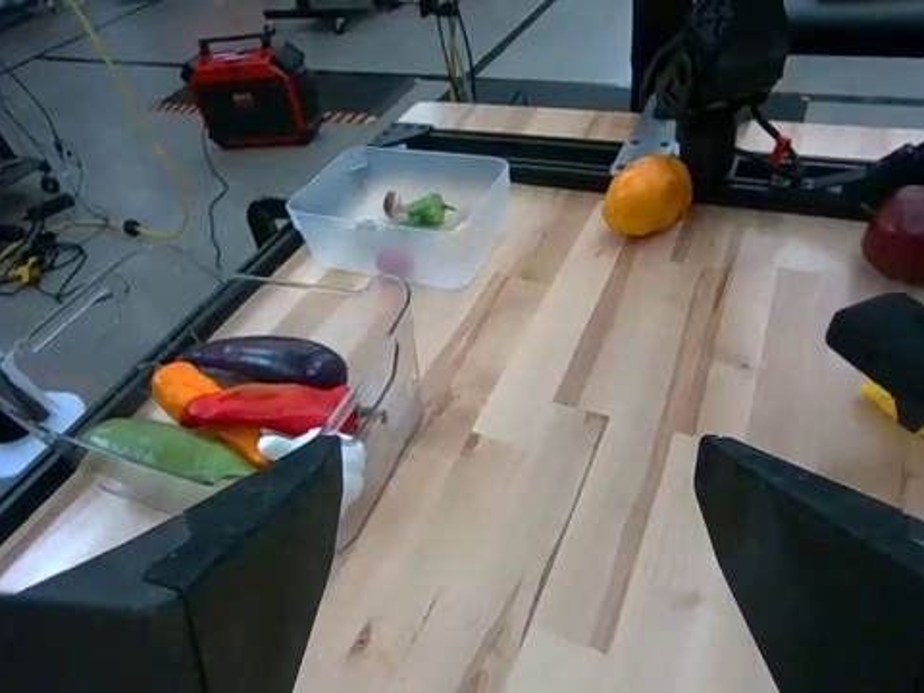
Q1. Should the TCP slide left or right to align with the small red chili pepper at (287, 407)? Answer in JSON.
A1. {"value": "left"}

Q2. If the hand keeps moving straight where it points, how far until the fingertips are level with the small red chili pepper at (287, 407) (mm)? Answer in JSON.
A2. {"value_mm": 286}

